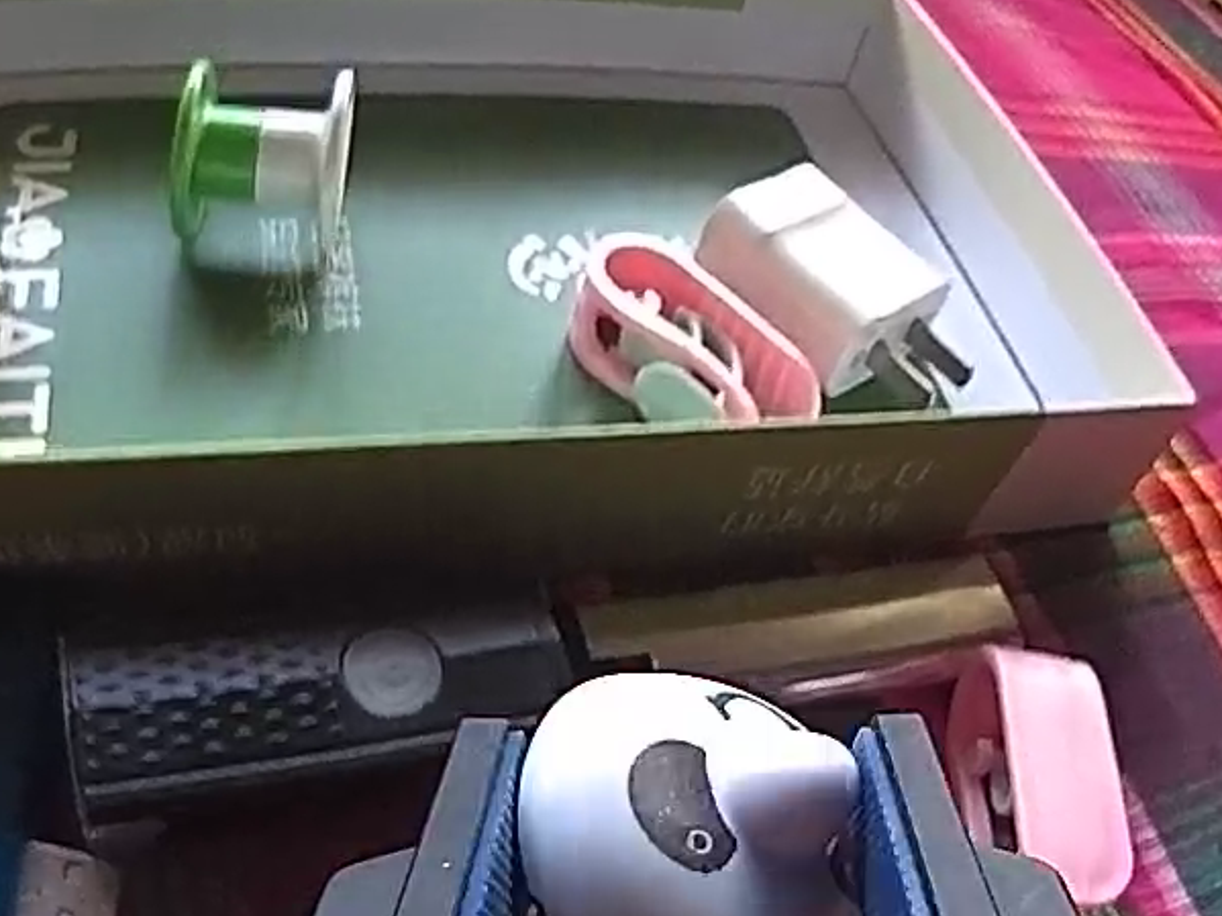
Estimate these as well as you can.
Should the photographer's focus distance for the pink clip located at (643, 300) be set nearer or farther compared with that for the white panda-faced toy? Farther
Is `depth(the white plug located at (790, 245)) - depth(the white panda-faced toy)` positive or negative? Positive
